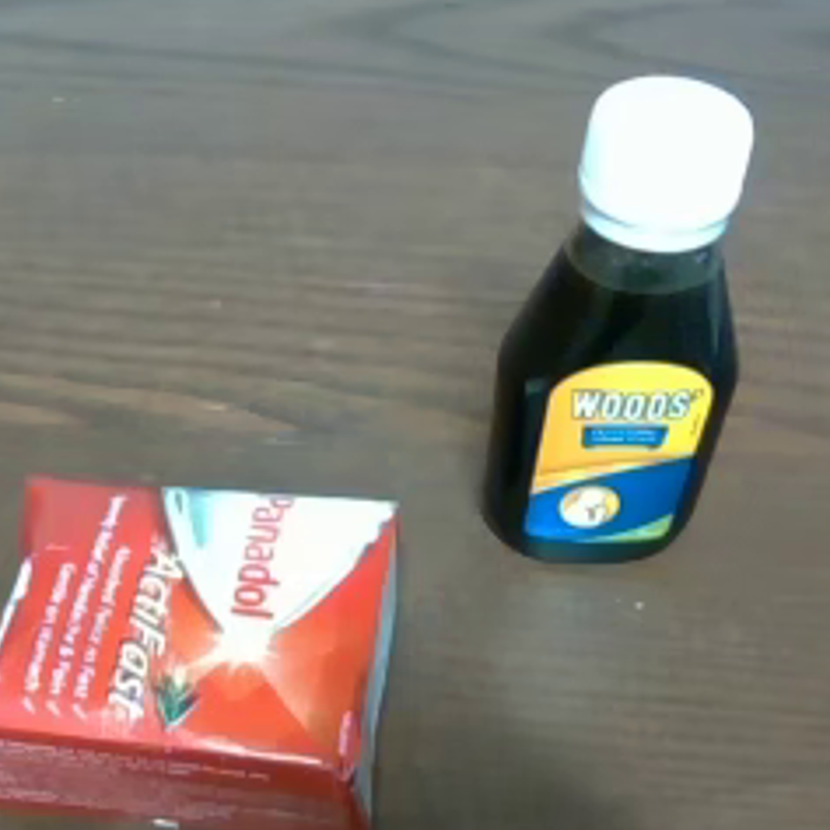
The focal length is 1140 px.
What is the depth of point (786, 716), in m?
0.254
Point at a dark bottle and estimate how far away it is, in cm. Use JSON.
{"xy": [621, 327], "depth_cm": 23.0}
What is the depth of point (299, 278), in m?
0.362
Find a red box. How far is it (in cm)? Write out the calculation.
Pixel: (176, 656)
Edges: (152, 818), (186, 487)
Size in the image = sqrt((186 - 152)^2 + (818 - 487)^2) = 333 px
Actual size: about 7.1 cm
Depth = focal length * actual size / size in the image = 1140 * 7.1 / 333 = 24.3 cm
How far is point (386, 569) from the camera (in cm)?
24.2
